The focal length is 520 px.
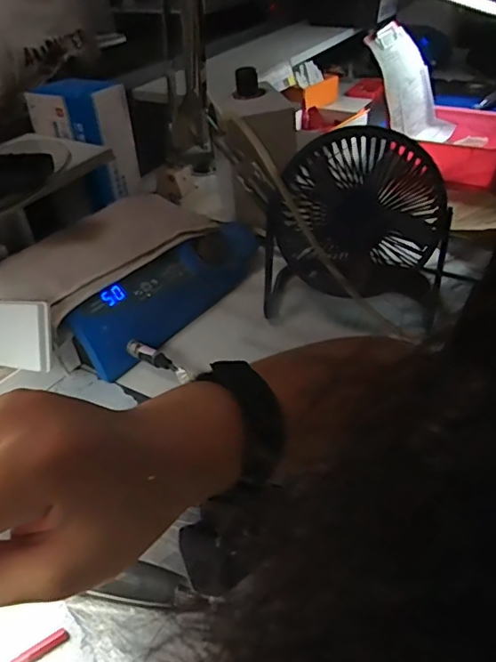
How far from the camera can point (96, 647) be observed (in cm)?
32.6

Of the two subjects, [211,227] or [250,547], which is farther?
[211,227]

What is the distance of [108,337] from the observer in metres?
0.508

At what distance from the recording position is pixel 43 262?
1.740 feet

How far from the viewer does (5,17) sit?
54.43 inches

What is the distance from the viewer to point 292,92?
114.8 cm

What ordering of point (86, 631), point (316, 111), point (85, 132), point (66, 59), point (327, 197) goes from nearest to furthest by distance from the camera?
1. point (86, 631)
2. point (327, 197)
3. point (85, 132)
4. point (316, 111)
5. point (66, 59)

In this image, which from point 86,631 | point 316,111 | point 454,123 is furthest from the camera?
point 316,111

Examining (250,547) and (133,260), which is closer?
(250,547)

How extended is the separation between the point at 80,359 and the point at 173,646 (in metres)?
0.296

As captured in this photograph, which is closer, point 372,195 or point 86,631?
point 86,631

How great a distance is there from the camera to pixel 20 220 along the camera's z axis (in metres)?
0.629

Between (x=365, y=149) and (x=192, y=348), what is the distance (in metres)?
0.274

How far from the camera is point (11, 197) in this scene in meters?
0.515

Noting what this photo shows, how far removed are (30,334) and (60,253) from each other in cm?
12.2

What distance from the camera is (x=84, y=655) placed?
0.324m

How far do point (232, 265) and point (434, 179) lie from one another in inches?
9.45

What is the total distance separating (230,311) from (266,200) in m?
0.160

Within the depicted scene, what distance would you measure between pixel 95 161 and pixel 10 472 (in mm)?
547

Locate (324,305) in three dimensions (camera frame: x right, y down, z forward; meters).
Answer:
(0.086, -0.029, 0.588)

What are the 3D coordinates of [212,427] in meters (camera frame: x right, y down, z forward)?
(-0.018, 0.048, 0.261)

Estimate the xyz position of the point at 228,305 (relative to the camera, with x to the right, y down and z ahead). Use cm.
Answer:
(-2.3, -2.9, 59.3)

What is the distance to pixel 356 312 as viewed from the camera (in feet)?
1.879
